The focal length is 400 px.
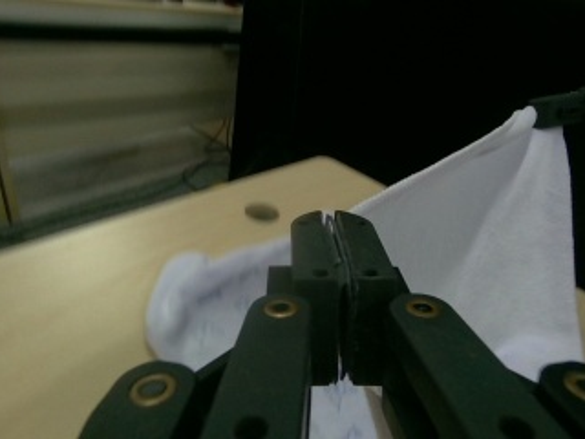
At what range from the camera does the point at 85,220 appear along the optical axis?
4.854 feet

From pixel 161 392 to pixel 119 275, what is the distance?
15.24 inches

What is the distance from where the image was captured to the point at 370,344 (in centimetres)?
7.8

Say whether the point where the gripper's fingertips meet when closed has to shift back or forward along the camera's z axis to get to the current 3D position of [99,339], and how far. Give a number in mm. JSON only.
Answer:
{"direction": "forward", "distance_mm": 225}

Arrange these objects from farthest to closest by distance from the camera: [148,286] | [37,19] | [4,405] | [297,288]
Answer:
[37,19] → [148,286] → [4,405] → [297,288]

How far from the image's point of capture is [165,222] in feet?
1.62

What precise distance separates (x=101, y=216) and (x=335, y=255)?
161.5 centimetres

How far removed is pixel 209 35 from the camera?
4.673 feet

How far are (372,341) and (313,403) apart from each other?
27.9 centimetres

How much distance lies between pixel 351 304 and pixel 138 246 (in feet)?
1.36

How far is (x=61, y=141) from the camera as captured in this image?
55.23 inches

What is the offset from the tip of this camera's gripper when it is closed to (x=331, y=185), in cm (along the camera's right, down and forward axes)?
(5.7, -6.4, 55.6)

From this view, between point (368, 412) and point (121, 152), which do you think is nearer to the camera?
point (368, 412)

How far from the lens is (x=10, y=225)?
4.453 feet

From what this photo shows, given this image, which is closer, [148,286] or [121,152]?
[148,286]

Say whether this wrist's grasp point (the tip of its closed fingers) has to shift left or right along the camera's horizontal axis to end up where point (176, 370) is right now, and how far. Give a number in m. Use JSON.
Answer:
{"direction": "left", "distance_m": 0.026}

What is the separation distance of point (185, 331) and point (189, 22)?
4.260ft

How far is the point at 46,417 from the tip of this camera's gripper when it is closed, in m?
0.28

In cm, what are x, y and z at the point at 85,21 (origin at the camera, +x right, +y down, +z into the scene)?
(-58.2, -55.6, 110.3)

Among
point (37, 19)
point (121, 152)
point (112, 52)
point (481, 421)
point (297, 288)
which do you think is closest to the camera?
point (481, 421)

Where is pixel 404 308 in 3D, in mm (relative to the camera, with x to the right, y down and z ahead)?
(20, 16, 70)

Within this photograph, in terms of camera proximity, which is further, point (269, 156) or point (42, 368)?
point (269, 156)

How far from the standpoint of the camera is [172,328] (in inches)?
14.24

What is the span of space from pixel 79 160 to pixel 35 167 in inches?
7.21

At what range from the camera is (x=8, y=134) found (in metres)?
1.25

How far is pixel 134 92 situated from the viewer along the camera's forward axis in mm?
1531

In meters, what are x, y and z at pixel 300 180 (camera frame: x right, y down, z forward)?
(0.014, -0.065, 0.664)
